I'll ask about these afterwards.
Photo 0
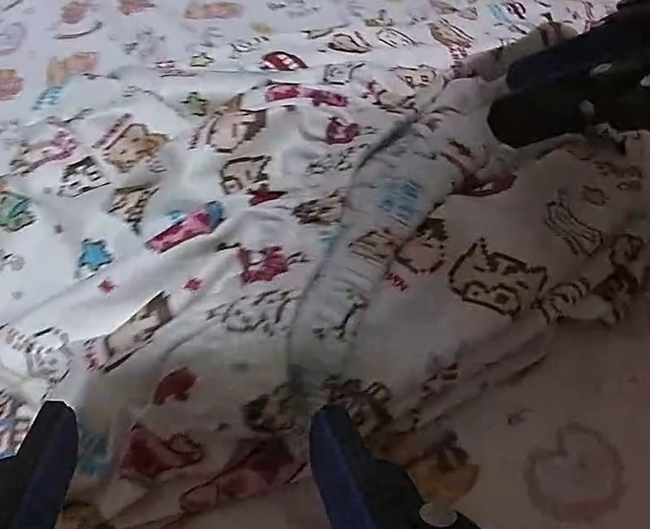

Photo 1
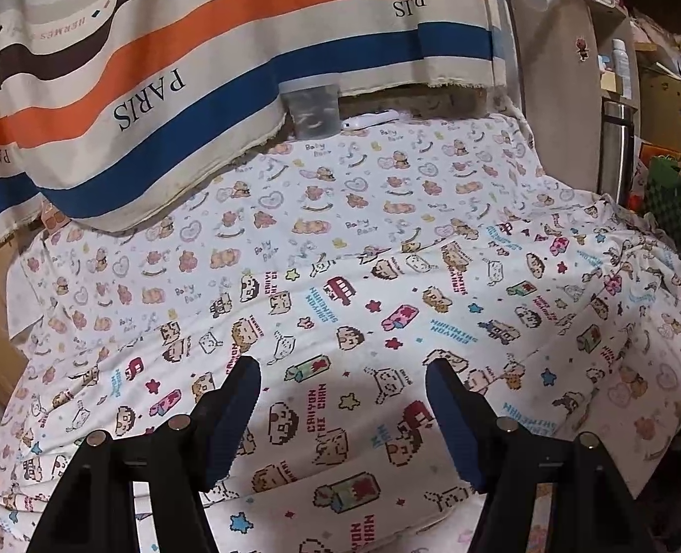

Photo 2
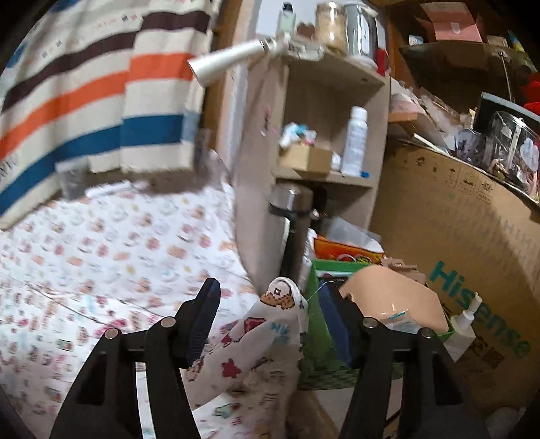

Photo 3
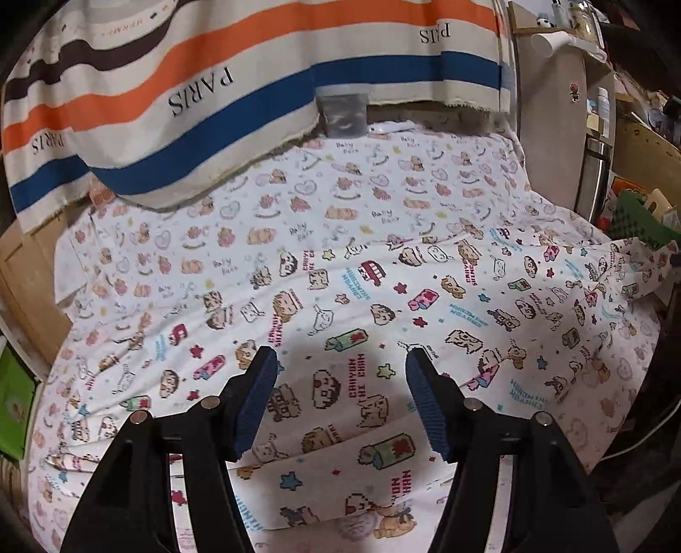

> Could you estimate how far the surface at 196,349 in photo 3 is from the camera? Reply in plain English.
Approximately 9.1 inches.
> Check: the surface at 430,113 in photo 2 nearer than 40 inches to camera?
Yes.
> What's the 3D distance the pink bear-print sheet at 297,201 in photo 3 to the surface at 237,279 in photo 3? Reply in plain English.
Approximately 5.8 inches.
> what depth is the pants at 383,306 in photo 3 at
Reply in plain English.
About 10.1 inches.
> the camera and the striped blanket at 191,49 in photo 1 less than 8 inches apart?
No.
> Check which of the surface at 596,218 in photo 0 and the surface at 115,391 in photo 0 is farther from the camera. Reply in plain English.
Looks like the surface at 596,218 in photo 0.
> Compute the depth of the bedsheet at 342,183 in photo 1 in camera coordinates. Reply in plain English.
17.4 inches.
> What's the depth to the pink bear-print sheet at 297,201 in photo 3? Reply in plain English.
Around 14.8 inches.
